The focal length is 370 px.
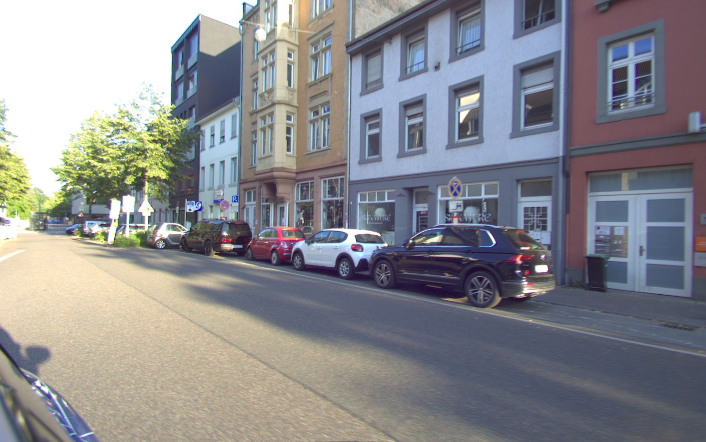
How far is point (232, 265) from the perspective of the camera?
14.2 meters

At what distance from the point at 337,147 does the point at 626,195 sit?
11.9 m

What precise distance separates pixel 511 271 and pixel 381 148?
12.4 m

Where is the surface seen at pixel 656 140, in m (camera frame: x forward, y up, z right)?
(8.74, 1.84, 7.38)

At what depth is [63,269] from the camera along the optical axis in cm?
1183

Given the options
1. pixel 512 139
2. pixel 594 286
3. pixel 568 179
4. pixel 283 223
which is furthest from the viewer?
pixel 283 223

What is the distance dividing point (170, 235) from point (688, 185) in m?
22.9

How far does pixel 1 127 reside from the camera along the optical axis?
28093 millimetres

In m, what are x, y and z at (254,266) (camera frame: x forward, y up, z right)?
(14.00, -1.74, -3.55)

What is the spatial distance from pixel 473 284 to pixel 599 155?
5.50m

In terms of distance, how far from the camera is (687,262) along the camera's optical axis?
8552 millimetres

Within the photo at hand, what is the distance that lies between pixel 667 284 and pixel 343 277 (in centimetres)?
808

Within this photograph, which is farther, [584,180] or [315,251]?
[315,251]

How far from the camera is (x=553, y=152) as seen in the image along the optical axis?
10.6 meters

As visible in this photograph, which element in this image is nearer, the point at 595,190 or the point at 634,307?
the point at 634,307

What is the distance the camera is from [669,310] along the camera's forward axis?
25.5ft

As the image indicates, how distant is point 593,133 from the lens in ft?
32.1

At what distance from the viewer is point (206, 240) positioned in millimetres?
17398

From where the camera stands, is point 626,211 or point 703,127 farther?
point 626,211

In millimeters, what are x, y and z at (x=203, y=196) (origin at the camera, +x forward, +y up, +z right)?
(31682, 1970, -12393)

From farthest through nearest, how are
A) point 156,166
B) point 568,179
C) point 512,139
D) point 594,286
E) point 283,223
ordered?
1. point 156,166
2. point 283,223
3. point 512,139
4. point 568,179
5. point 594,286

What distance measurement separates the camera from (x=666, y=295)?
349 inches

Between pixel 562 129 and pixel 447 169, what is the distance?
3863 mm
